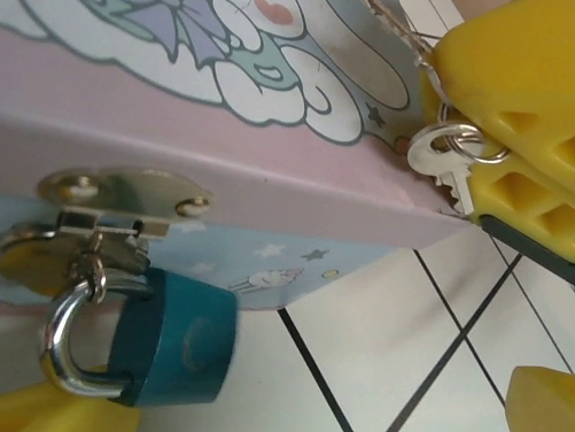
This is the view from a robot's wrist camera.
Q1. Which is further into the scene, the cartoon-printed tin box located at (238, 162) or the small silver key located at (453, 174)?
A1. The small silver key, it's more distant.

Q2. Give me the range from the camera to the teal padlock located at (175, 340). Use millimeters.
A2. Around 80 mm.

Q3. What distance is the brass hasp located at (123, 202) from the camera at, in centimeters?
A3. Approximately 6.1 cm.

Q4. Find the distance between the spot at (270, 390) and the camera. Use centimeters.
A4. Roughly 13.7 cm.

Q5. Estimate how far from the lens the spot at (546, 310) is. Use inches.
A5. Roughly 12.0 in from the viewpoint.

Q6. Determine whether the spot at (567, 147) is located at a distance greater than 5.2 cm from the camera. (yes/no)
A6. yes

